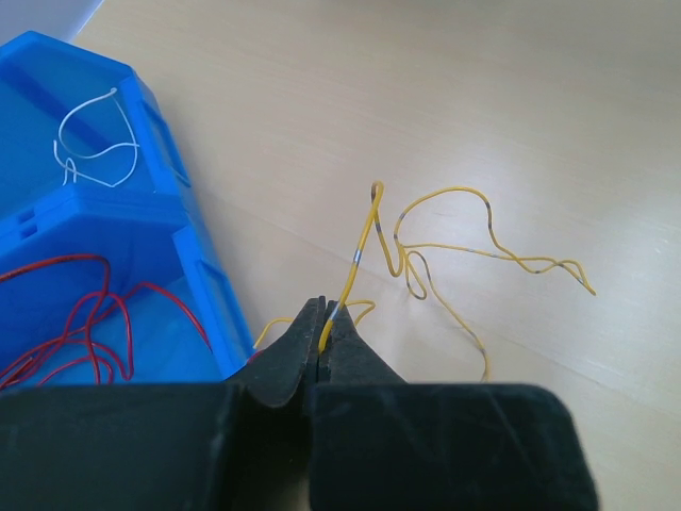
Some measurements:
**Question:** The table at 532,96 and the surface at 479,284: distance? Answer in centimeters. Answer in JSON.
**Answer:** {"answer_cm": 15.7}

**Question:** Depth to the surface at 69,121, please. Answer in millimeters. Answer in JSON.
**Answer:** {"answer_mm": 335}

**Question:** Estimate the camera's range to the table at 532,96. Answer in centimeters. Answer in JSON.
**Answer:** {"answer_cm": 31.8}

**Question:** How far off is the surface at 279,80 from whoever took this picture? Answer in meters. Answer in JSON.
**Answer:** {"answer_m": 0.371}

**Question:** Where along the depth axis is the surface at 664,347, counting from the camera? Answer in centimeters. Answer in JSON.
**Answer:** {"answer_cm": 24.8}

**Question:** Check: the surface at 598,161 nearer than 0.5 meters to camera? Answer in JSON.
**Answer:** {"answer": true}

